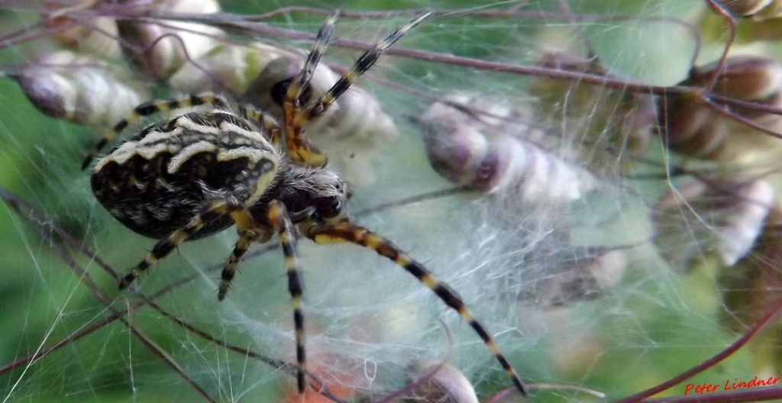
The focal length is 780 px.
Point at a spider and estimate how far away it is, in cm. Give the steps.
Position in the image: (247, 182)
Edges: (102, 138), (518, 378)
Size in pixels = sqrt((518 - 102)^2 + (378 - 138)^2) = 480 px
Real size ≈ 2.2 cm
Depth = focal length * real size / size in pixels = 780 * 2.2 / 480 = 3.6 cm
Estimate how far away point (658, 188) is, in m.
0.038
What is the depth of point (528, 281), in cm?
3.8
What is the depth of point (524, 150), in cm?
3.9
